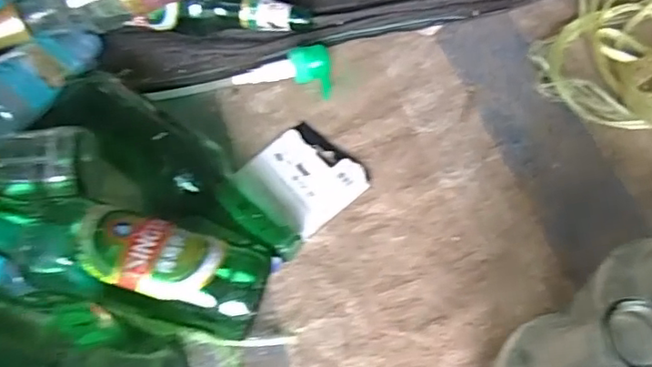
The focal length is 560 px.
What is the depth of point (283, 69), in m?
0.541
